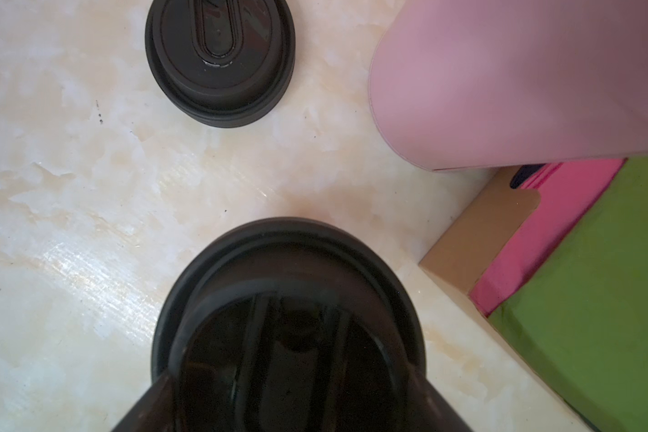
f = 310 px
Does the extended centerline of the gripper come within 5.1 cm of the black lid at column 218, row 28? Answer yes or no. no
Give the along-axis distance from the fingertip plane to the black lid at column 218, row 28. roughly 0.13 m
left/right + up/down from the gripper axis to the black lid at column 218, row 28 left: 0.04 m, up: 0.10 m
